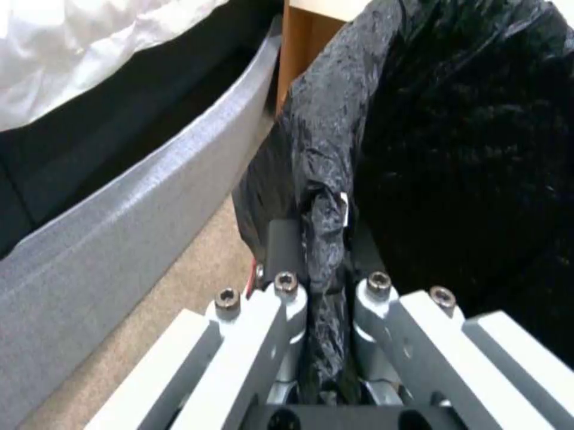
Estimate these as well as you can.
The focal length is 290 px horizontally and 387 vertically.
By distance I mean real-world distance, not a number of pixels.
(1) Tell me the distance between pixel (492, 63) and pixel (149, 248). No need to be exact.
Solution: They're about 20 in apart.
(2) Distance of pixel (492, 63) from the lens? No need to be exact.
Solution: It's roughly 6 in from the lens.
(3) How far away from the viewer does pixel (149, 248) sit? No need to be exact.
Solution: About 20 in.
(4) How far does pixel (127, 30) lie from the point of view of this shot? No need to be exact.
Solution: About 14 in.
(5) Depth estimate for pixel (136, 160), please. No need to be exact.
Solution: 17 in or so.
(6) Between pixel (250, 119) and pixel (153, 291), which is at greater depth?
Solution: Pixel (250, 119) lies farther out.
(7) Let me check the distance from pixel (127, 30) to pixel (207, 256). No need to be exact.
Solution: They're about 14 in apart.
